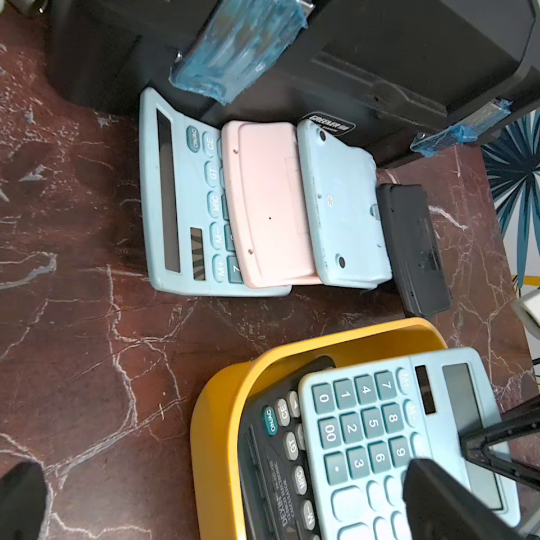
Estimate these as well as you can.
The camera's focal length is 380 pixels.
Operator: Is the pink calculator at pixel (264, 184) at a distance of less than 300 mm from the tips of the gripper fingers?
Robot: Yes
Operator: Quick sanity check: is the pale blue calculator at pixel (192, 261) closer than 400 mm to the end effector tips?
Robot: Yes
